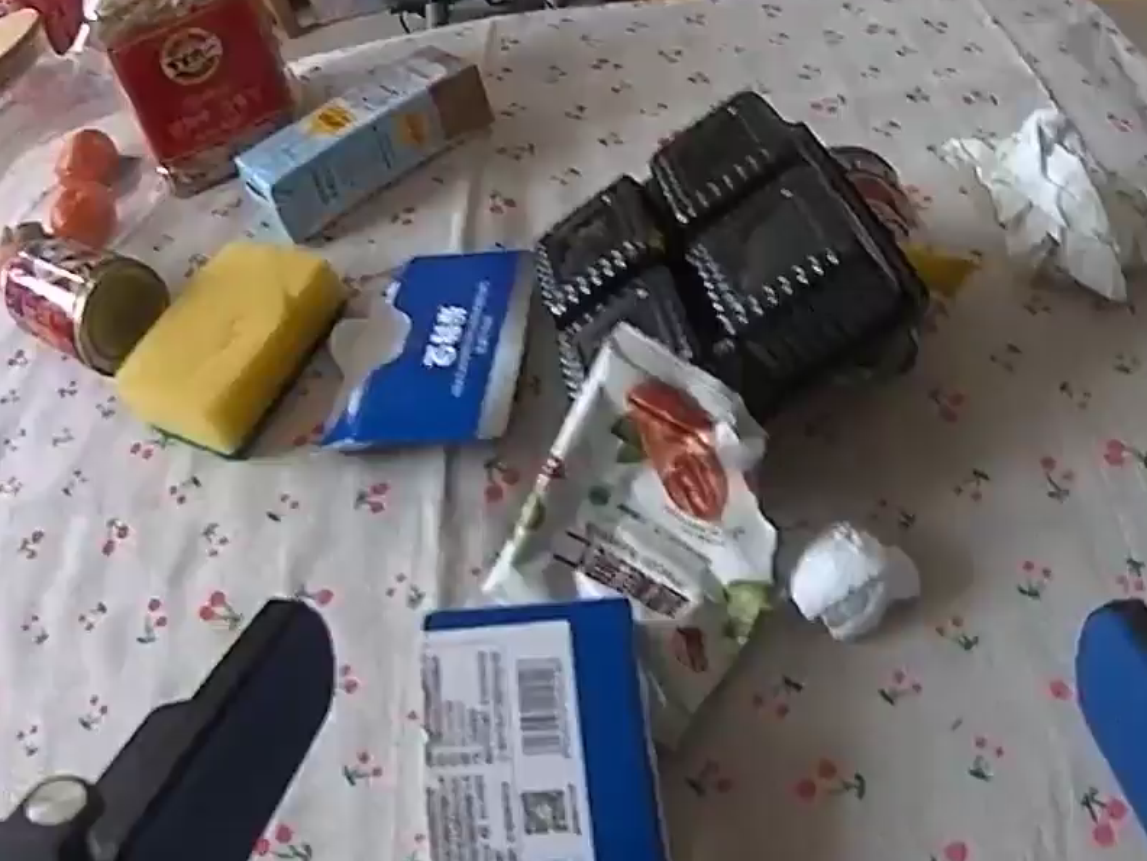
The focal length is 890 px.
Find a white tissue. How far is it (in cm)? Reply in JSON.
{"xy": [847, 576], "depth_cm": 24.3}
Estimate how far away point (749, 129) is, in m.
0.293
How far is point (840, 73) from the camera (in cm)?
45.6
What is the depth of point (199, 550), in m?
0.276
